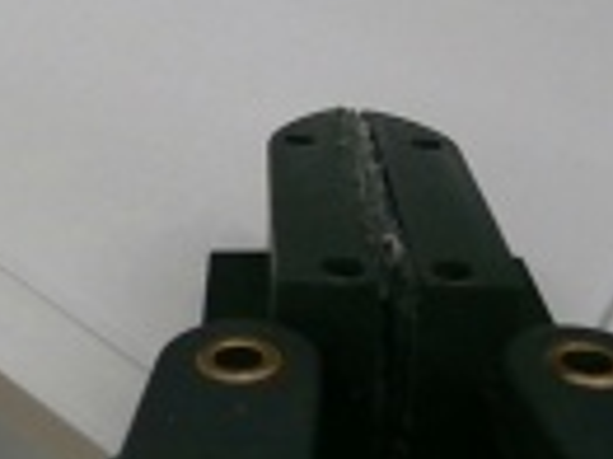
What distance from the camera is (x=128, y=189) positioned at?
0.12 meters

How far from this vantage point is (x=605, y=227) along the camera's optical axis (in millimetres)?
110

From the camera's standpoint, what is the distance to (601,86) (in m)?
0.14

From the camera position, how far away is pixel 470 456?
0.08m

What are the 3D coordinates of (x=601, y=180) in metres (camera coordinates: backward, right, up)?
(-0.119, 0.034, 0.006)

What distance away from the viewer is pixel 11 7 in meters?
0.14

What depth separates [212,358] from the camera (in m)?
0.07

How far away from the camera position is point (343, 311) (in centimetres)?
7.7

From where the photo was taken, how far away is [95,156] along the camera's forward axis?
11.9cm

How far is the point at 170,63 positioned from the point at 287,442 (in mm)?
81

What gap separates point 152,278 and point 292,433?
0.152ft

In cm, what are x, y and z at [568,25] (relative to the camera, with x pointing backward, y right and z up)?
(-14.8, 3.8, 3.0)

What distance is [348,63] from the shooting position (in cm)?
13.8

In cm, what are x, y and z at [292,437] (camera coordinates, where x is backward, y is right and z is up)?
(-6.3, -0.1, -1.3)
